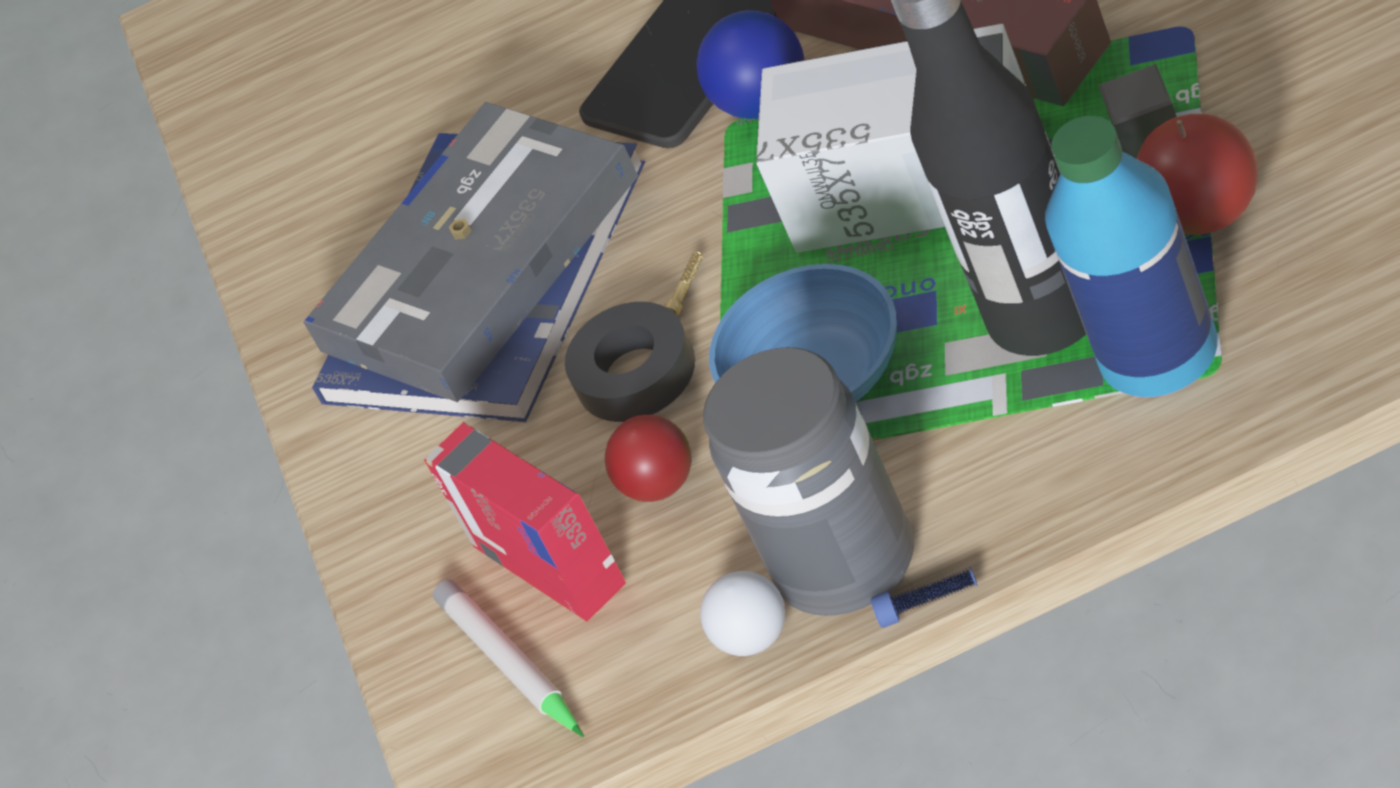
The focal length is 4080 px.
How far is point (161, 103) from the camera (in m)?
2.320
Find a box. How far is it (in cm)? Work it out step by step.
Position in the image: (481, 280)
Opposite edges: (373, 371), (567, 127)
Size in the image = √((567 - 373)² + (371 - 127)²) = 312 px
Actual size ≈ 16.7 cm
Distance from the camera = focal length × actual size / size in the image = 4080 × 16.7 / 312 = 218.4 cm
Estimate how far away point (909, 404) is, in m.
1.993
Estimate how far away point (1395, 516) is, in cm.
295.6
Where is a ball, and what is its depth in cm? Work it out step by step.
Position in the image: (742, 613)
Opposite edges: (700, 613), (784, 613)
Size in the image = 784 - 700 = 84 px
Actual size ≈ 3.9 cm
Distance from the camera = focal length × actual size / size in the image = 4080 × 3.9 / 84 = 189.4 cm
